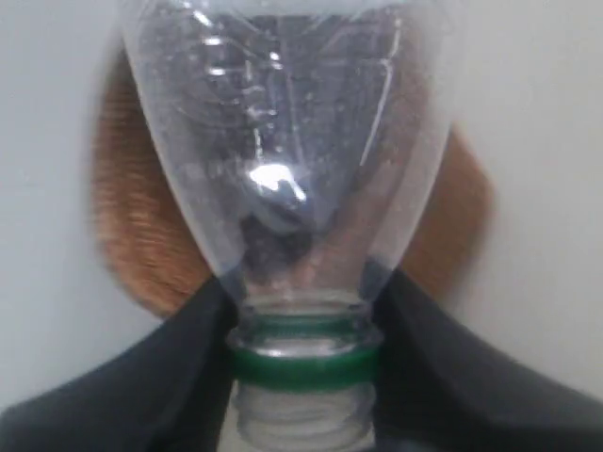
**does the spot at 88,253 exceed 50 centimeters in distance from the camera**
No.

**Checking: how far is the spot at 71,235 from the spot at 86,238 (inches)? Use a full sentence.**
Measured in 3D, the distance from the spot at 71,235 to the spot at 86,238 is 0.4 inches.

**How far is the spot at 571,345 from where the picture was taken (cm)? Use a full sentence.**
The distance between the lens and the spot at 571,345 is 33.8 centimeters.

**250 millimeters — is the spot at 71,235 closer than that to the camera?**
No.

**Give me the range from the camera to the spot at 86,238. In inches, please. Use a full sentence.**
The distance from the camera to the spot at 86,238 is 13.4 inches.

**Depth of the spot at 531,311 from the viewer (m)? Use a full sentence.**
The spot at 531,311 appears at a camera distance of 0.362 meters.

